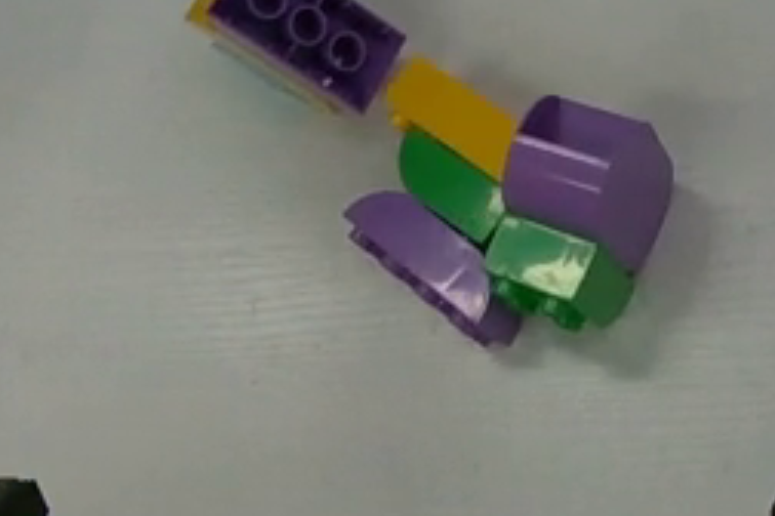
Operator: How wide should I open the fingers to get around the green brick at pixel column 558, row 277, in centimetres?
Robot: 2.4 centimetres, roughly.
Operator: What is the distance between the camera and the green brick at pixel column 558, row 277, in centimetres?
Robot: Approximately 34.5 centimetres.
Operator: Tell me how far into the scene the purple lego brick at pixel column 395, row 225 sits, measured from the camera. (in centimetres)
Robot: Around 38.8 centimetres.
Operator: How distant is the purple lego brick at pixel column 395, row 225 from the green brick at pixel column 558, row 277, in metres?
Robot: Around 0.066 metres.
